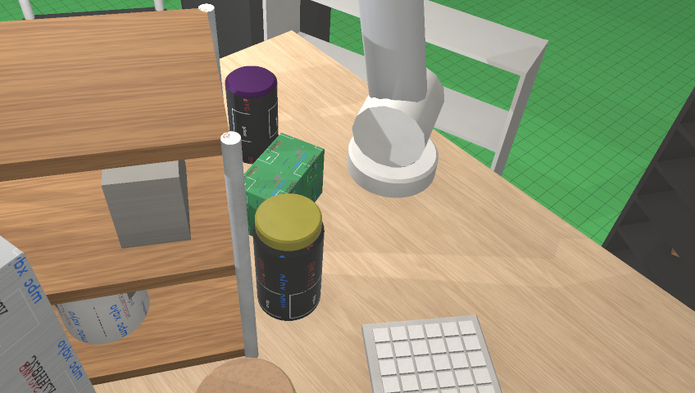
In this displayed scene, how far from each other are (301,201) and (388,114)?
0.183 metres

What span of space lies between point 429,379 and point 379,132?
0.299 m

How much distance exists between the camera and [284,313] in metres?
0.649

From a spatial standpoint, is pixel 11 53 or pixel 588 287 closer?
pixel 11 53

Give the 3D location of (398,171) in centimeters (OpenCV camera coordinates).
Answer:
(6.7, -3.3, 79.4)

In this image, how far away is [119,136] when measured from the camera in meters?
0.413

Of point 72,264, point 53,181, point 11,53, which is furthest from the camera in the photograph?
point 53,181

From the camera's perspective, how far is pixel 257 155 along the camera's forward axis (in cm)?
82.0

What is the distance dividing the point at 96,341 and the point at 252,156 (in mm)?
317

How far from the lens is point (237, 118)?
77.7cm

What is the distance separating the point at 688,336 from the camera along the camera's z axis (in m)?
0.688

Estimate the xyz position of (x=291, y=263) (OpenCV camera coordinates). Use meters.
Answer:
(-0.054, 0.065, 0.586)

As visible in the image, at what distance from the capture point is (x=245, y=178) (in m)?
0.704

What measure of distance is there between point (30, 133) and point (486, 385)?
1.552 ft

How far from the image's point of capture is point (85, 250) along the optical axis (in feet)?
1.708

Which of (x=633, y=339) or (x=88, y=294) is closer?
(x=88, y=294)

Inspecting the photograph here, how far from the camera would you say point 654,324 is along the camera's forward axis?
0.696 m
